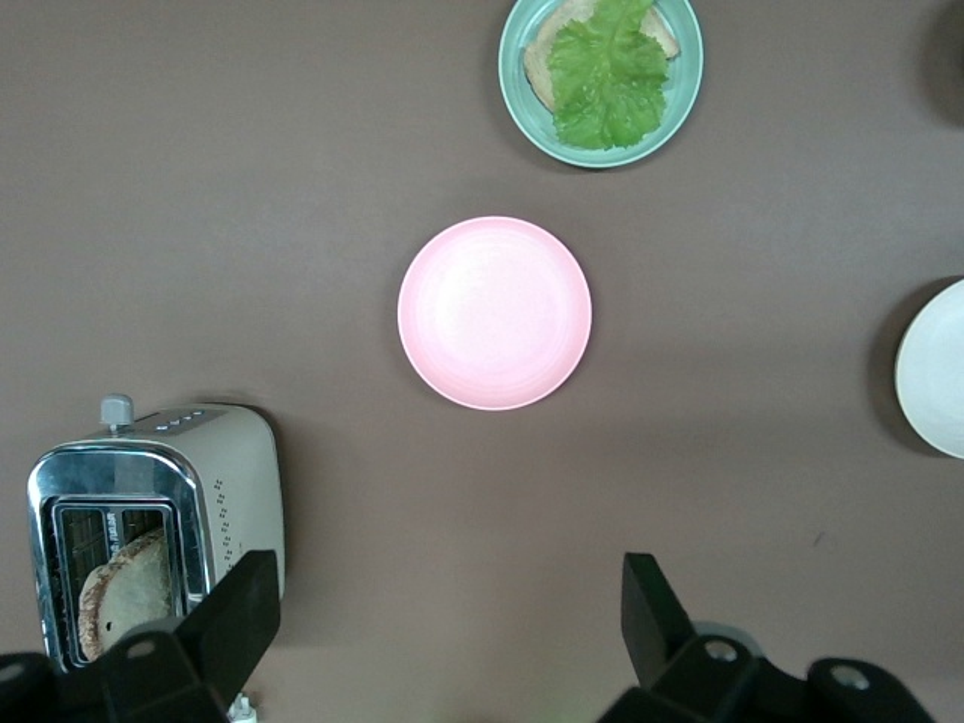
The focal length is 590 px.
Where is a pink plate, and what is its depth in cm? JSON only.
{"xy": [493, 300], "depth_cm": 62.0}
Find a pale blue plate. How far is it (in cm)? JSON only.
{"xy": [687, 38], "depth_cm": 56.3}
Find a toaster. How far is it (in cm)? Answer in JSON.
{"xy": [189, 470], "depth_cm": 48.2}
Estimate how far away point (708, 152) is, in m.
0.595
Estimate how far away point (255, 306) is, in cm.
63.1
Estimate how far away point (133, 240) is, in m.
0.625
